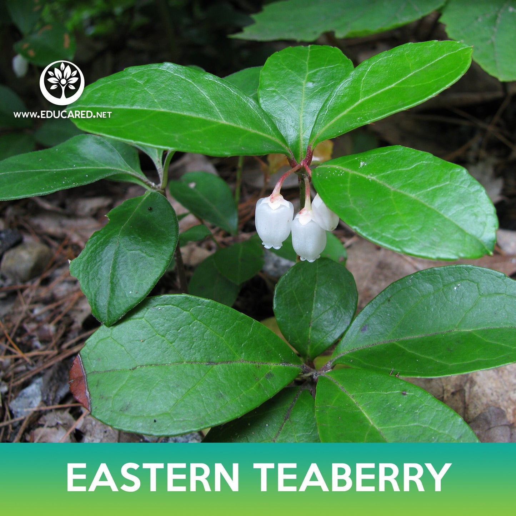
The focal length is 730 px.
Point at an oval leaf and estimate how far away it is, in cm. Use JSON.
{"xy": [183, 366], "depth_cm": 11.6}
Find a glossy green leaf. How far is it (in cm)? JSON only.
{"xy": [179, 112], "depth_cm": 10.7}
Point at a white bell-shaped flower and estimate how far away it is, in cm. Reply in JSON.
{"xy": [273, 220], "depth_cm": 11.5}
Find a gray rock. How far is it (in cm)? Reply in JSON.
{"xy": [27, 399], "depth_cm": 15.1}
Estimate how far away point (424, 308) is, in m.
0.122
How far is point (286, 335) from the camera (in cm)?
12.7
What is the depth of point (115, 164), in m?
0.134
